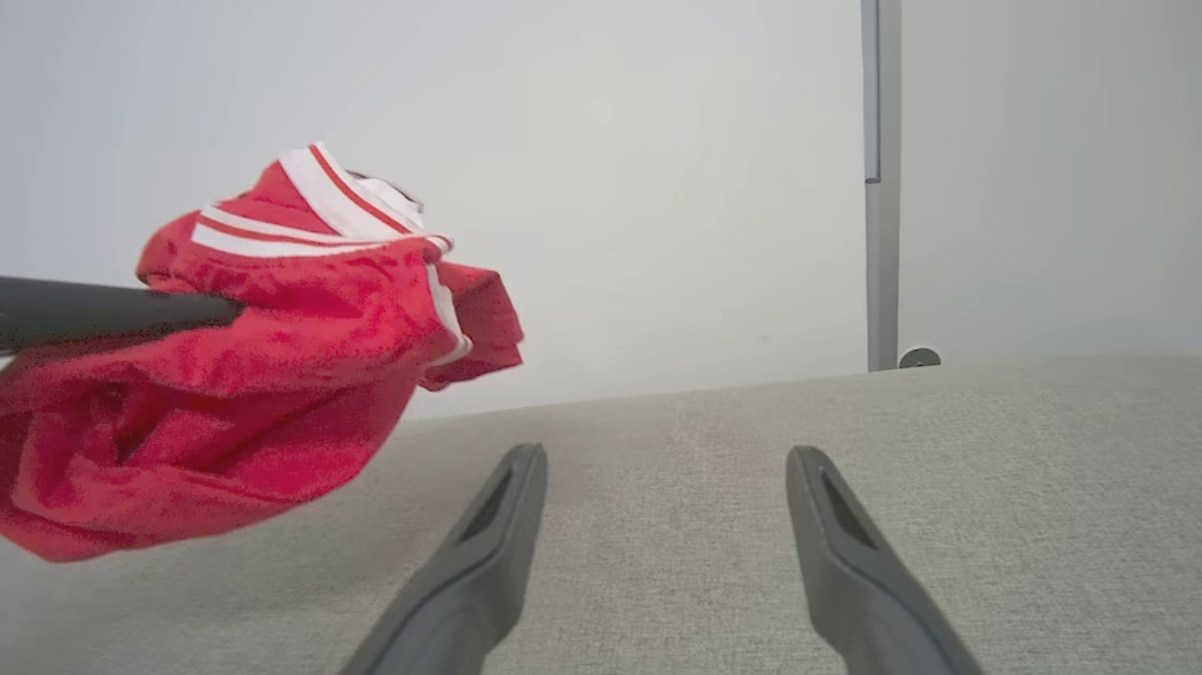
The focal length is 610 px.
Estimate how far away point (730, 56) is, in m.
0.517
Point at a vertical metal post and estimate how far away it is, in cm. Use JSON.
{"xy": [882, 160], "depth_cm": 55.6}
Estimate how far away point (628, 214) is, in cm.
57.8
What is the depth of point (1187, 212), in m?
0.545
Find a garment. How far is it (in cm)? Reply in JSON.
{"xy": [228, 408], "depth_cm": 21.5}
